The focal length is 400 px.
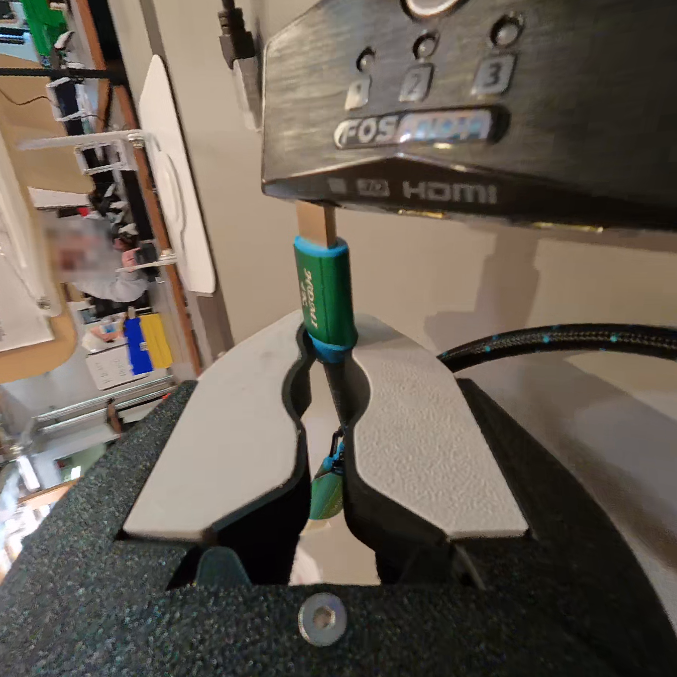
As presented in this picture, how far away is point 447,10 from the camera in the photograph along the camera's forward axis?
0.217 feet

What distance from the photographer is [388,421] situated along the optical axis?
0.274 ft

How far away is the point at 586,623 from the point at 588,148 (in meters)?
0.06

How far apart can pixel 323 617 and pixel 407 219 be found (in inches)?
5.64

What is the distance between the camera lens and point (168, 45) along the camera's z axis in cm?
34.7

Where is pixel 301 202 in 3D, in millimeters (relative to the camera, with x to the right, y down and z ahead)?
(-9, -32, 95)

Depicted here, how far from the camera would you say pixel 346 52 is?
0.08 m

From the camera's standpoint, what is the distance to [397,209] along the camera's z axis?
8.0 centimetres

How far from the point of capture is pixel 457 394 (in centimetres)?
9.1

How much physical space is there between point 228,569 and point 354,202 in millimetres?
70

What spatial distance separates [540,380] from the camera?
13.3cm

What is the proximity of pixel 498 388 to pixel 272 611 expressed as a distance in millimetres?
119

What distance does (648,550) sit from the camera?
0.385 ft

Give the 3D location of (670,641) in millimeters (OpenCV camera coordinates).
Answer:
(42, 38, 52)

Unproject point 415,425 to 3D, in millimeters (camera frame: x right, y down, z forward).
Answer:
(16, 18, 83)

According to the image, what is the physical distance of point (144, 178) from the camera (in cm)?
146.3
